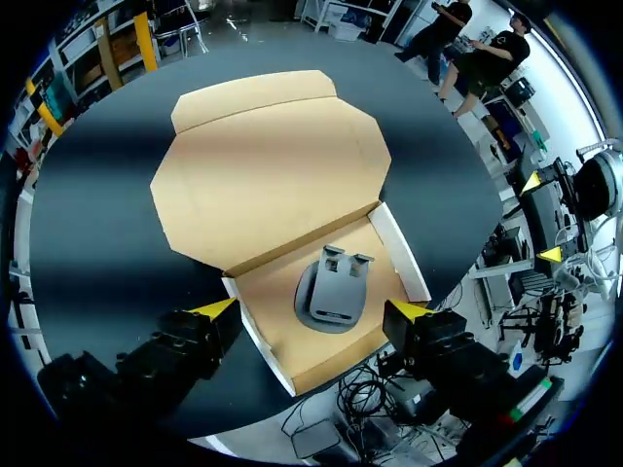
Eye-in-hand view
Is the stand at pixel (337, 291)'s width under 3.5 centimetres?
no

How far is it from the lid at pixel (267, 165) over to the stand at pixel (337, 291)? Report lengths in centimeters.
The distance is about 15 centimetres.

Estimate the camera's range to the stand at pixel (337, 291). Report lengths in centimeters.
It's roughly 21 centimetres from the lens.

